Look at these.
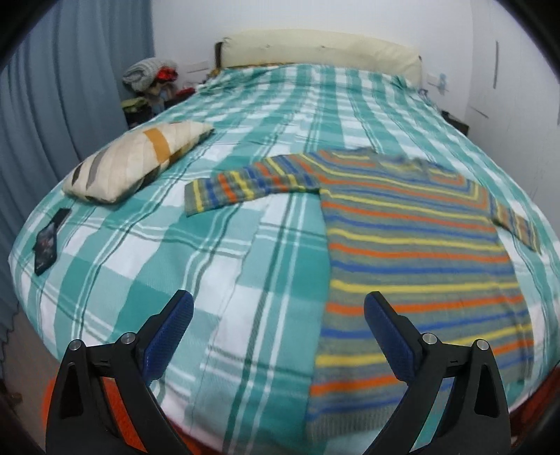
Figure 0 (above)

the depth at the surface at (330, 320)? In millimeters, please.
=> From the lens, the surface at (330, 320) is about 198 millimetres away.
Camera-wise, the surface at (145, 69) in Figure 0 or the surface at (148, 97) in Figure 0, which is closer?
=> Checking the surface at (145, 69) in Figure 0 against the surface at (148, 97) in Figure 0, the one with less depth is the surface at (145, 69) in Figure 0.
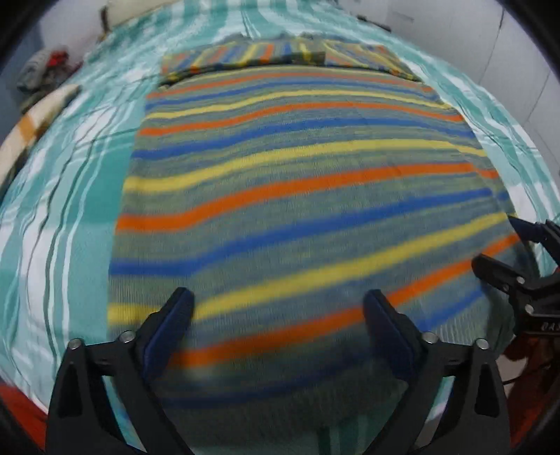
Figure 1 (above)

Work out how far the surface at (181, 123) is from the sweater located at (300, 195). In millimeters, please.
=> The straight-line distance between the surface at (181, 123) and the sweater located at (300, 195) is 118 millimetres.
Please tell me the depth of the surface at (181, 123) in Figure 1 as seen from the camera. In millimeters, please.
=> The range from the camera to the surface at (181, 123) in Figure 1 is 146 millimetres.
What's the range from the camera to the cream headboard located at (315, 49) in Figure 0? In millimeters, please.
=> Looking through the camera, the cream headboard located at (315, 49) in Figure 0 is about 1171 millimetres away.
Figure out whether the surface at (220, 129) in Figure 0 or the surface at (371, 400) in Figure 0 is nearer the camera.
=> Checking the surface at (371, 400) in Figure 0 against the surface at (220, 129) in Figure 0, the one with less depth is the surface at (371, 400) in Figure 0.
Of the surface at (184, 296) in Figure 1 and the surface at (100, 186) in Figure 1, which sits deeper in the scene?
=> Checking the surface at (184, 296) in Figure 1 against the surface at (100, 186) in Figure 1, the farther from the camera turns out to be the surface at (100, 186) in Figure 1.
